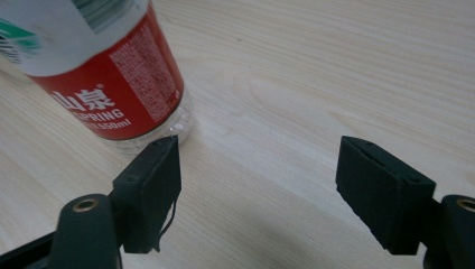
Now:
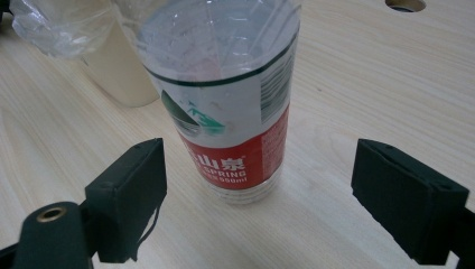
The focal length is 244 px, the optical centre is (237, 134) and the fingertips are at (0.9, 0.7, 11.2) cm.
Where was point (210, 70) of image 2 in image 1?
out of view
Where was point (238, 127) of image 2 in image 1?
[58, 36]
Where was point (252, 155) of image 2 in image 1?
[113, 84]
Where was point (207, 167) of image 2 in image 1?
[75, 111]
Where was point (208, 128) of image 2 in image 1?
[17, 40]
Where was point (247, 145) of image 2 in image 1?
[93, 67]
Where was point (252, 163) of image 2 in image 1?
[121, 96]
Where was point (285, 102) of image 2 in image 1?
[132, 10]
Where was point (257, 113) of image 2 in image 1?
[73, 13]
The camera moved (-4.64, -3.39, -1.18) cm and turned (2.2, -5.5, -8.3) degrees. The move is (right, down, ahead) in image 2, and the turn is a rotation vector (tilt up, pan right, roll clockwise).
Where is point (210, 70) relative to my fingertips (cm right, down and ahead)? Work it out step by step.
In image 1: out of view, so can't triangulate
Depth ≈ 8.2 cm
Right of the camera = (x − centre x) × depth ÷ focal length = (210 − 237) × 8.2 ÷ 244 = -0.9 cm
Down from the camera = (y − centre y) × depth ÷ focal length = (70 − 134) × 8.2 ÷ 244 = -2.2 cm
From the fingertips = (right, down, depth) − fingertips = (-0.9, -2.2, 8.2) − (0.9, 0.7, 11.2) = (-1.8, -2.9, -3.0) cm
Would closing now pinch that exact spot? no
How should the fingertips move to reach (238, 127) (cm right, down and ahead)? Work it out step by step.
In image 1: (58, 36)
Lens distortion: small
Corrected for the turn = (58, 36) rotated by (-2.2, 5.5, 8.3) degrees = (108, 31)
Disparity in x = 108 − 238 = -130 px
Pixels from centre = 108 − 237 = -129 px
Depth = (focal length × move right − pixels from centre × move ahead) ÷ disparity = (244 × (-4.64) − (-129) × (-1.18)) ÷ (-130) = (-1132.16 − 152.22) ÷ (-130) = -1284.38 ÷ (-130) = 9.9 cm
Right of the camera = (x − centre x) × depth ÷ focal length = (238 − 237) × 9.9 ÷ 244 = 0.0 cm
Down from the camera = (y − centre y) × depth ÷ focal length = (127 − 134) × 9.9 ÷ 244 = -0.3 cm
From the fingertips = (right, down, depth) − fingertips = (0.0, -0.3, 9.9) − (0.9, 0.7, 11.2) = (-0.9, -1.0, -1.3) cm
Would closing now pinch that exact spot? maybe
